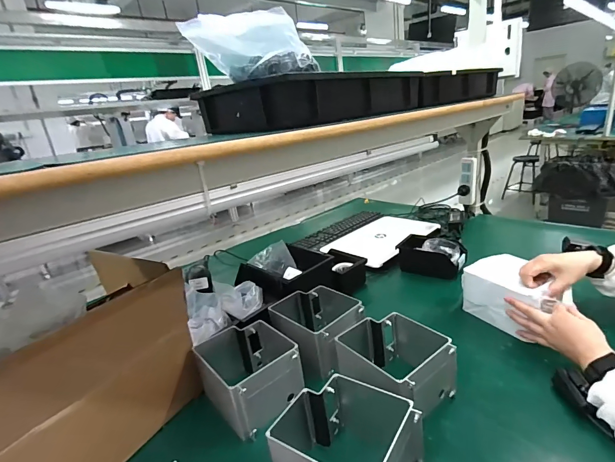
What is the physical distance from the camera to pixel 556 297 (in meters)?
0.630

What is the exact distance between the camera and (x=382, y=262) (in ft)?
3.289

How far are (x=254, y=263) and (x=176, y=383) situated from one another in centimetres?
36.3

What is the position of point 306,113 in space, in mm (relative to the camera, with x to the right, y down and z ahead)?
(0, -190, 568)

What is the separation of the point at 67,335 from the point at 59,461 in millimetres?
171

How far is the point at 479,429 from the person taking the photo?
0.503 metres

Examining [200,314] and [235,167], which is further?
[200,314]

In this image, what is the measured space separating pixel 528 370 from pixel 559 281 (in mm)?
181

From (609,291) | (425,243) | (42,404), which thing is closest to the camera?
(42,404)

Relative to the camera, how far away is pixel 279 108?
557mm

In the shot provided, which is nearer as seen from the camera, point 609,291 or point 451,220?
point 609,291

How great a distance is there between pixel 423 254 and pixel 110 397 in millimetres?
761

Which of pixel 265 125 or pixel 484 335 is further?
pixel 484 335

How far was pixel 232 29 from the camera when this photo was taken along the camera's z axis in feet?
1.646

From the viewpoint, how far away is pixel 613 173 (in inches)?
83.51

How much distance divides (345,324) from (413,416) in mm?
232

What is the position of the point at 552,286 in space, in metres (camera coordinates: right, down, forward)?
(0.468, 0.105, 0.631)

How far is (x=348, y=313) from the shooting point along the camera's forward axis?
0.657 metres

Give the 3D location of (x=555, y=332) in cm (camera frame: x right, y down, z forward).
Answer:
(42.8, 17.5, 56.9)

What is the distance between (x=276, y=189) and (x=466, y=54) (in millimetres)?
964

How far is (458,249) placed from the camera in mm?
933

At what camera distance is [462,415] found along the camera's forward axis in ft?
1.725

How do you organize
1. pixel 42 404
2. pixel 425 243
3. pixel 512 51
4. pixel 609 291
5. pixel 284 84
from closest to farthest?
pixel 42 404
pixel 284 84
pixel 609 291
pixel 425 243
pixel 512 51
